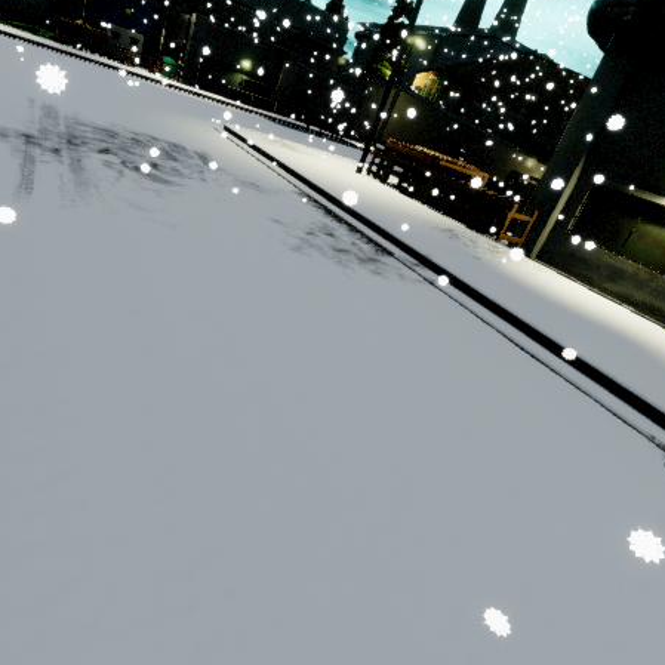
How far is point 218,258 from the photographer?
6.25m

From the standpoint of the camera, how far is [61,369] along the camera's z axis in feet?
10.8

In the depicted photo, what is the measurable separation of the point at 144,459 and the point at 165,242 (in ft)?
12.9

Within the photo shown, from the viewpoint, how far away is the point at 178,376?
3.70 meters

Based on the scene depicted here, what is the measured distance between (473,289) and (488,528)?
5567mm

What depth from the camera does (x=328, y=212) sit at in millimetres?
11367

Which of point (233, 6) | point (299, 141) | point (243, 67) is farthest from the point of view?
point (233, 6)

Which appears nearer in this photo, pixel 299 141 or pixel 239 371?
pixel 239 371

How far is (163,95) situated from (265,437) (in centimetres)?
2694

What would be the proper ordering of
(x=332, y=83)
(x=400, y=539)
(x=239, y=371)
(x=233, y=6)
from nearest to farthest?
(x=400, y=539)
(x=239, y=371)
(x=332, y=83)
(x=233, y=6)

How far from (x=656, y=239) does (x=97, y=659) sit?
14.0 metres

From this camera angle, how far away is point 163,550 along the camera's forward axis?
2421 mm

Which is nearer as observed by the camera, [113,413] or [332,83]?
[113,413]

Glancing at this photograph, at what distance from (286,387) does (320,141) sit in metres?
31.1

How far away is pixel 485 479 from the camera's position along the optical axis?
3.96 m

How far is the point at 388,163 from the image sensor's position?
1818 centimetres

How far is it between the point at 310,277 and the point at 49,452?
4.57 meters

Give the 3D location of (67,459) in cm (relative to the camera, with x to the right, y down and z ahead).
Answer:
(-152, 72, 267)

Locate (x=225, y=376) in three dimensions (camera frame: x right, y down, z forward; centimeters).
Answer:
(-89, 36, 390)

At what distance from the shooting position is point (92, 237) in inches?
215

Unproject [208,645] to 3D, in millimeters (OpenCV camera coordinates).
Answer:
(-552, 1363, 2123)

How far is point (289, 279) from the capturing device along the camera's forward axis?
6434 millimetres

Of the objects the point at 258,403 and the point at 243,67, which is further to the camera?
the point at 243,67
